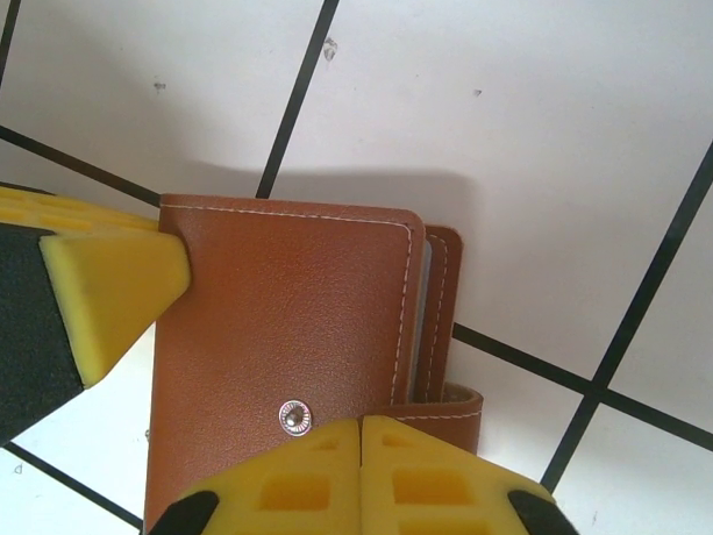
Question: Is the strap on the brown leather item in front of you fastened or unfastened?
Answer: The strap is unfastened.

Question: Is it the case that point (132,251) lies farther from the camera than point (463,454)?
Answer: yes

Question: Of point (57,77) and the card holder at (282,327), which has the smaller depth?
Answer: the card holder at (282,327)

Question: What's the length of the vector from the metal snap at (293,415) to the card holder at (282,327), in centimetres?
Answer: approx. 2.1 cm

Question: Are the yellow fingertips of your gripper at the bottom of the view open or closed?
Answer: Closed, with the tips together.

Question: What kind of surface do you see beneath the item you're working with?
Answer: It is a white tiled surface with dark lines between the tiles.

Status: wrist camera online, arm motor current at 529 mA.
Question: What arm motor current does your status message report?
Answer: The reported arm motor current is 529 mA.

